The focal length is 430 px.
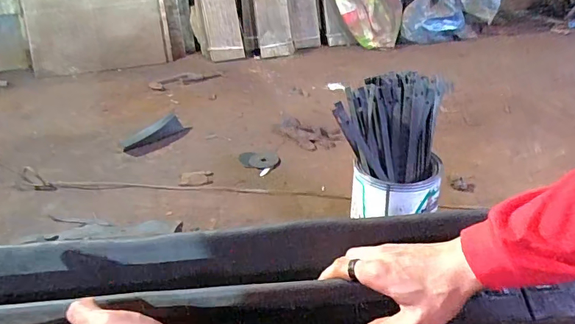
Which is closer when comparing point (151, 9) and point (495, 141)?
point (495, 141)

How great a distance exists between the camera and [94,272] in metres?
0.465

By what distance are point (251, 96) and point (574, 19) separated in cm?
190.7

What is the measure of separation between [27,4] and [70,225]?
57.33 inches

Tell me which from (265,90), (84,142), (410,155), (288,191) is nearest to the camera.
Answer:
(410,155)

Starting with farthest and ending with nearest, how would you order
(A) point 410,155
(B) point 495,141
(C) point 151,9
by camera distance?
(C) point 151,9
(B) point 495,141
(A) point 410,155

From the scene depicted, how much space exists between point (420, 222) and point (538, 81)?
1604mm

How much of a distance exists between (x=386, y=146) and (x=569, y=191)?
483 millimetres

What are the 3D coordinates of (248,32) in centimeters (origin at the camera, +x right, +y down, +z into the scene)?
(-18.6, -62.3, 206.8)

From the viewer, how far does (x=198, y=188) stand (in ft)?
3.704

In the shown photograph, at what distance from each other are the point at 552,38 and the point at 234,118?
5.465 feet

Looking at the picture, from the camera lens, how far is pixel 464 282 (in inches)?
14.12

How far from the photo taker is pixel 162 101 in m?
1.650

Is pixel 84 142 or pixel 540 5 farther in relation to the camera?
pixel 540 5

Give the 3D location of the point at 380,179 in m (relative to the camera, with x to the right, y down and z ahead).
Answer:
(0.174, 0.033, 0.801)

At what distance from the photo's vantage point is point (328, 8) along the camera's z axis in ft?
7.218

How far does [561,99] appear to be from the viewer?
158.5 centimetres

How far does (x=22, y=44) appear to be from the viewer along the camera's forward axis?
2.034 metres

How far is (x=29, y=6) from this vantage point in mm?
1984

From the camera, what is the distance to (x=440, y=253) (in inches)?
14.88

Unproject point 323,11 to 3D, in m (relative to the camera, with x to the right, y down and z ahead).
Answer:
(0.182, -0.766, 2.193)

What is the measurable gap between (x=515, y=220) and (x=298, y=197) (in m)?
0.749

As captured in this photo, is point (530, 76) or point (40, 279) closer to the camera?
point (40, 279)
